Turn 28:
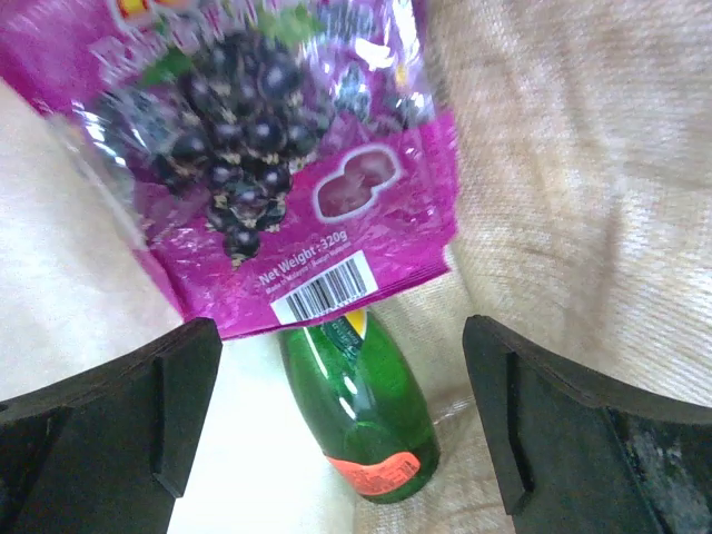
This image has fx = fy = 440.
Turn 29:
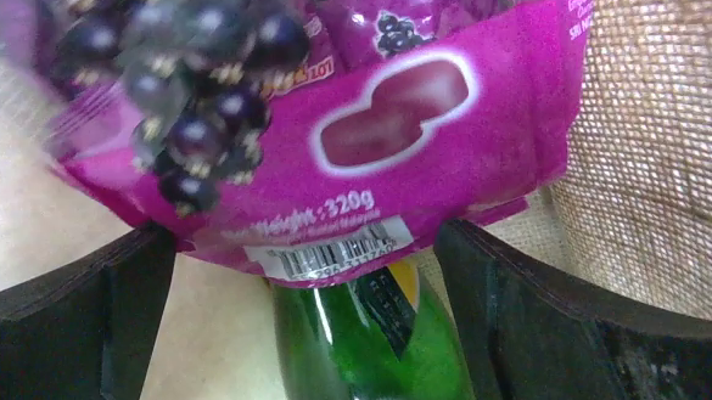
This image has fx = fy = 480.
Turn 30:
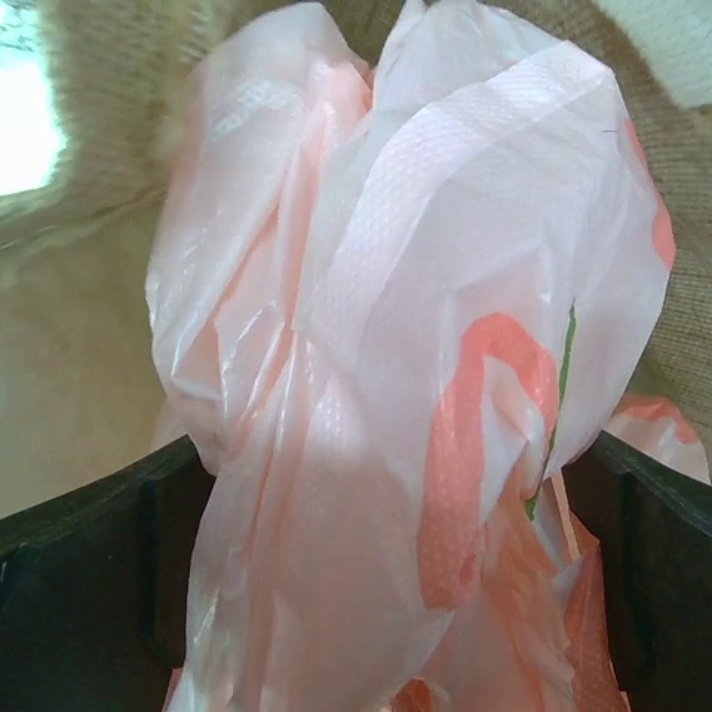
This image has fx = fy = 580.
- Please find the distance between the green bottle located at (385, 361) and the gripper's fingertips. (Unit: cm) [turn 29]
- 5.1 cm.
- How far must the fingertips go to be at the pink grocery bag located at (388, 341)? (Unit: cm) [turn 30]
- 6.9 cm.
